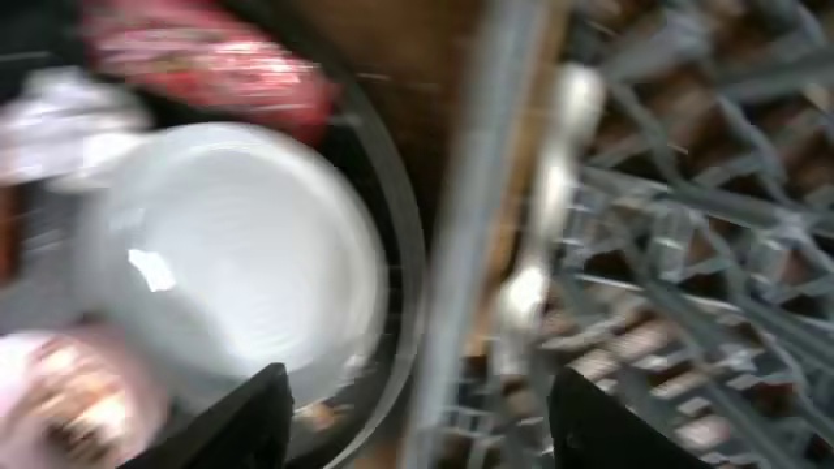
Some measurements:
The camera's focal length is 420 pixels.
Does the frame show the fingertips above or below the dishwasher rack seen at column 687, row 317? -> below
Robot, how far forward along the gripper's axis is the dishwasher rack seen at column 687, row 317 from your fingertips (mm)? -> 126 millimeters
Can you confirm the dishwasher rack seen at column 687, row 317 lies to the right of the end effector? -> yep
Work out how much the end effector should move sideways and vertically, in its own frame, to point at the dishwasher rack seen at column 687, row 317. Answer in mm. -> right 155 millimeters and down 71 millimeters
